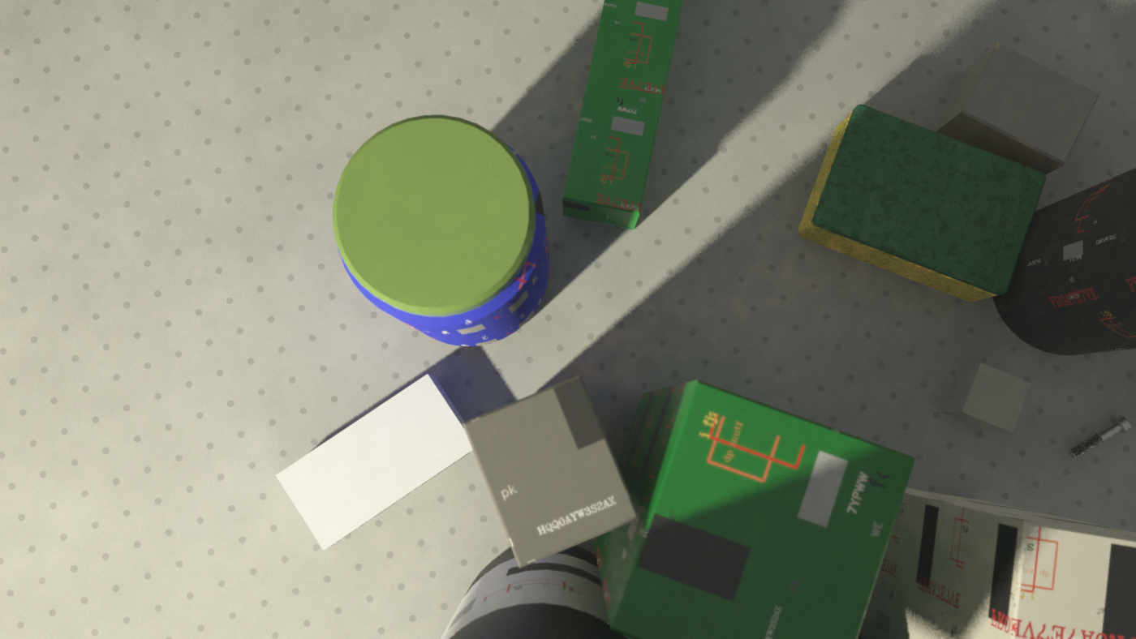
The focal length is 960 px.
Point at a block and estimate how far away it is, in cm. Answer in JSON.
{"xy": [376, 461], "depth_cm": 45.6}
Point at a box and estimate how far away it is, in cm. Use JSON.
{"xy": [550, 471], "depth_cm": 28.1}
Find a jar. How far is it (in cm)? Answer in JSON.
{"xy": [444, 229], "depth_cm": 35.1}
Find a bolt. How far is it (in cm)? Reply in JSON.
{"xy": [1101, 436], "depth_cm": 47.4}
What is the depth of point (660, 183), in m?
0.49
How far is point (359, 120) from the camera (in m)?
0.49
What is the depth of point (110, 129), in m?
0.49
